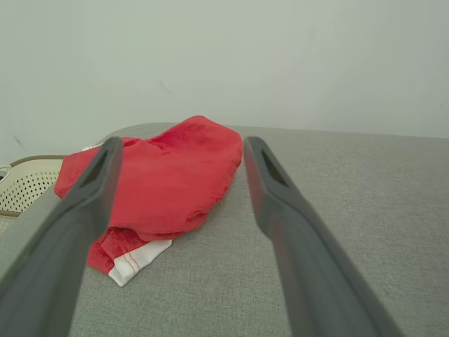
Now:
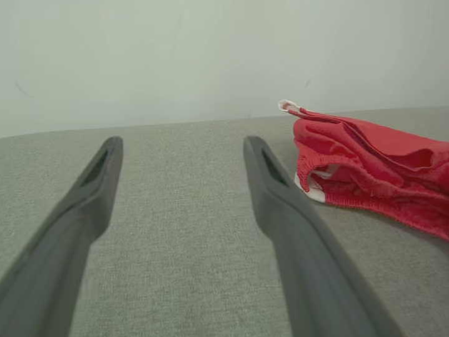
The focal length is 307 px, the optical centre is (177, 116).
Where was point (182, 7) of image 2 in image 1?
[319, 24]
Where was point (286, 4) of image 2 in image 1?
[432, 25]
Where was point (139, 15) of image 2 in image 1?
[276, 29]
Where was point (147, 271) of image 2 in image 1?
hidden
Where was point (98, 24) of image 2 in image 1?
[238, 35]
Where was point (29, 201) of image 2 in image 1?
hidden
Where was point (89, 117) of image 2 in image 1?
[216, 116]
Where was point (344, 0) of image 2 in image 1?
out of view
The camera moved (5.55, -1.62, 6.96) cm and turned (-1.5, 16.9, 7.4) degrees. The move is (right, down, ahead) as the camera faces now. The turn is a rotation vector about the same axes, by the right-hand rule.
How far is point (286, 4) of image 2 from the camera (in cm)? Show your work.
In image 1: (432, 25)
Lens distortion: too large to triangulate
Estimated depth ≈ 54.4 cm
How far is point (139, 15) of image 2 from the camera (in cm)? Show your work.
In image 1: (276, 29)
Lens distortion: small
With the camera's turn undone = (276, 29) rotated by (1.5, -16.9, -7.4) degrees = (171, 18)
Shift in x = 171 − 139 = 32 px
Pixels from centre = 171 − 177 = -6 px
Depth = (focal length × move right − pixels from centre × move ahead) / shift = (307 × 5.55 − (-6) × 6.96) / 32 = (1703.85 − (-41.76)) / 32 = 1745.61 / 32 = 54.6 cm
